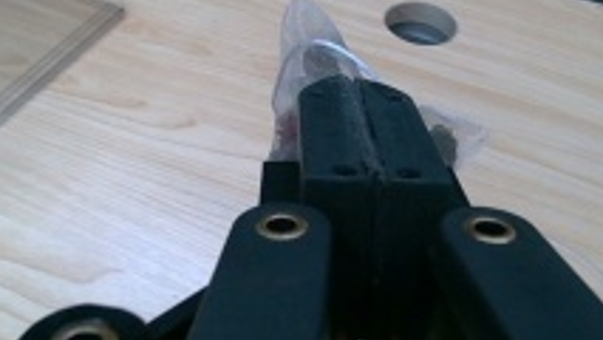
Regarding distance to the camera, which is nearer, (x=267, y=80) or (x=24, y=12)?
(x=24, y=12)

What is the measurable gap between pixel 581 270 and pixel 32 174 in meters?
0.27

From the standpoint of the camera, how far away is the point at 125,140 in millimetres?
331

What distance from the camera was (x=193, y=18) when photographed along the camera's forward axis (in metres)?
0.41

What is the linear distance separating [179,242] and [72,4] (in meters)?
0.16

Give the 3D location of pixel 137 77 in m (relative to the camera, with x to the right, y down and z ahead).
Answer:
(-0.098, -0.055, 0.363)

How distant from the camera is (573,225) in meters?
0.31

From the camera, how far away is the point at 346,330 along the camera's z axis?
0.283 feet

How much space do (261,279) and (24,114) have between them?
31.4cm

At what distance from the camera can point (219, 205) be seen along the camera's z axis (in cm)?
30.7

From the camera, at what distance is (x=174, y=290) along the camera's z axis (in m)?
0.28

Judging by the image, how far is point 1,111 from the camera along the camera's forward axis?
334mm

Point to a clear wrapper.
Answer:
[309,49]

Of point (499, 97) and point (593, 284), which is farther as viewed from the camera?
point (499, 97)

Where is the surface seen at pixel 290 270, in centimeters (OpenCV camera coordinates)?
(-0.1, 1.1, 6.8)

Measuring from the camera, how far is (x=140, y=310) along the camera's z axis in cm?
26.9

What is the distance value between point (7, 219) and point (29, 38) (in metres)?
0.10

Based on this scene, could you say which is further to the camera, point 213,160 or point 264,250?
point 213,160
